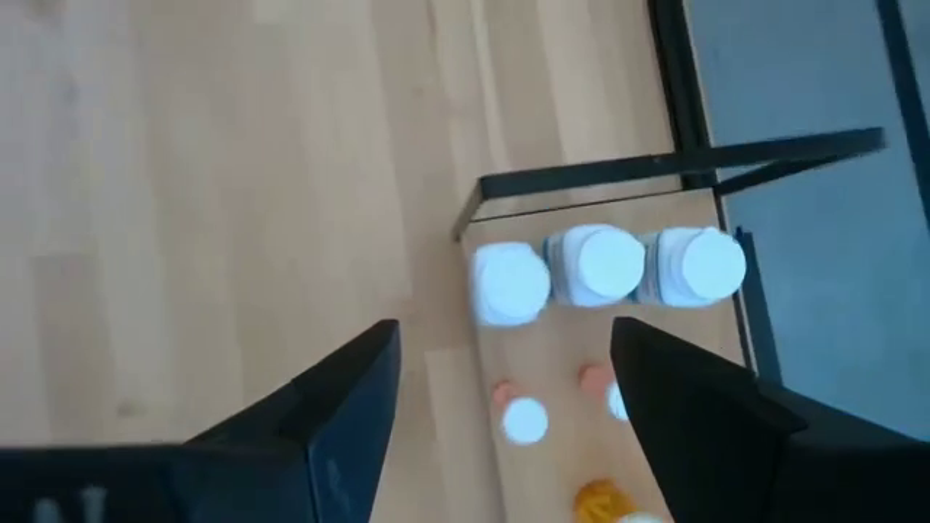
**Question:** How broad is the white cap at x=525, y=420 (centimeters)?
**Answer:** approximately 2.7 cm

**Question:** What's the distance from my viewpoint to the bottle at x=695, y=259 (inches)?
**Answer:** approximately 10.6 in

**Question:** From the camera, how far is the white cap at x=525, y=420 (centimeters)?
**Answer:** approximately 27.6 cm

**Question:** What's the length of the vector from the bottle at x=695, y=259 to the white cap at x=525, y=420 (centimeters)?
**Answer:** approximately 13.5 cm

